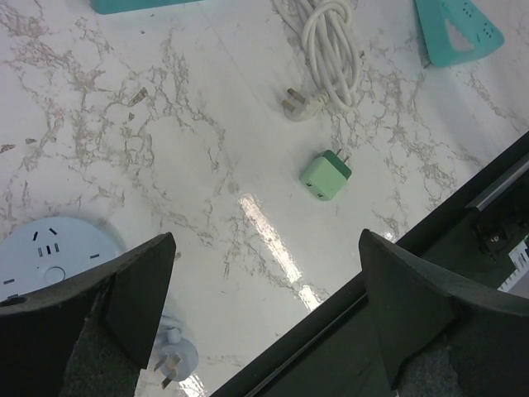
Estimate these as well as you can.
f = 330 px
### A list of the two items meant to run from left to right was accidentally written right to left. Which item heads that mistaken list, the teal power strip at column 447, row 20 or the white plug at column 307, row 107?
the teal power strip

### With x set to the teal power strip's center column, would img[:, x:] contain the white plug's center?
no

